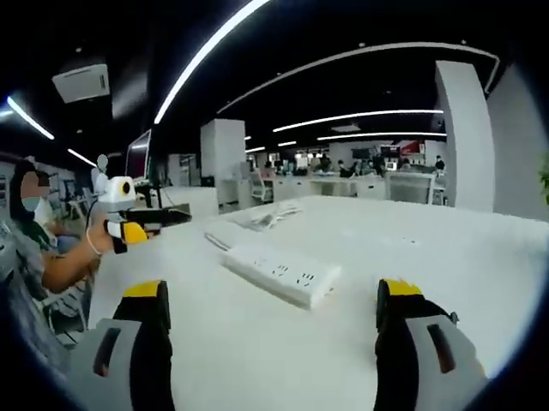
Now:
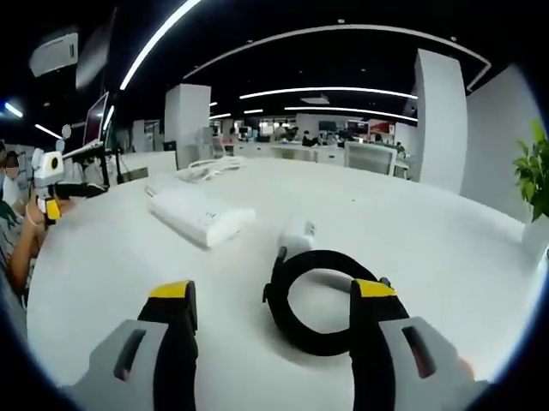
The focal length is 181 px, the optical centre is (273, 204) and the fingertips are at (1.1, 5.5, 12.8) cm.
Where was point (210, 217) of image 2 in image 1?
[309, 279]
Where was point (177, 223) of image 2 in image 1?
[270, 283]
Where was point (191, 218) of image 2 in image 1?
[288, 280]
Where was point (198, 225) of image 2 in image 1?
[299, 287]
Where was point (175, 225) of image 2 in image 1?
[265, 284]
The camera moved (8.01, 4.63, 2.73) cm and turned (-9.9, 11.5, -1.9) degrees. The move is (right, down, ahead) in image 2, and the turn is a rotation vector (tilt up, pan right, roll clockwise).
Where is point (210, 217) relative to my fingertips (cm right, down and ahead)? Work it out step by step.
Match in image 1: (309, 279)
Lens distortion: too large to triangulate
Estimated depth ≈ 22.3 cm
Right of the camera ≈ -8.0 cm
Down from the camera ≈ 1.7 cm
Offset = (right, down, depth) − fingertips = (-8.0, 1.7, 22.3) − (1.1, 5.5, 12.8) = (-9.1, -3.8, 9.5) cm
Is that point where the fingertips would close? no
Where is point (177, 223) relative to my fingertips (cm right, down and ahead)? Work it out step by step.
Match in image 1: (270, 283)
Lens distortion: too large to triangulate
Estimated depth ≈ 24.6 cm
Right of the camera ≈ -14.4 cm
Down from the camera ≈ 2.8 cm
Offset = (right, down, depth) − fingertips = (-14.4, 2.8, 24.6) − (1.1, 5.5, 12.8) = (-15.5, -2.7, 11.8) cm
Is that point where the fingertips would close? no
